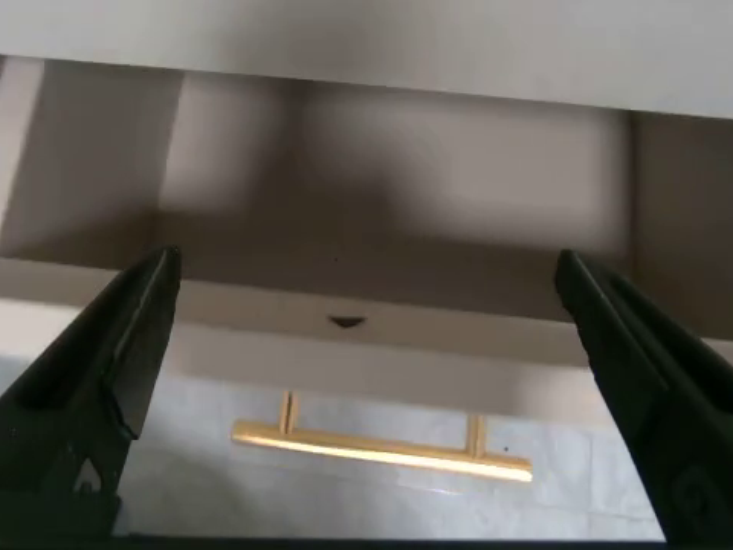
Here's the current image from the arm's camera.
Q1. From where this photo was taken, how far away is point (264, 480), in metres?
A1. 0.646

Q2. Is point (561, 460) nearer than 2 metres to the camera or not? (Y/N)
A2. Y

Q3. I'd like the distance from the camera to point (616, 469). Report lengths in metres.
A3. 0.669

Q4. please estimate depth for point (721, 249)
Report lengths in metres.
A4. 0.257

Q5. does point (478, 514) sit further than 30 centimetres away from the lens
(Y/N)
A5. Y

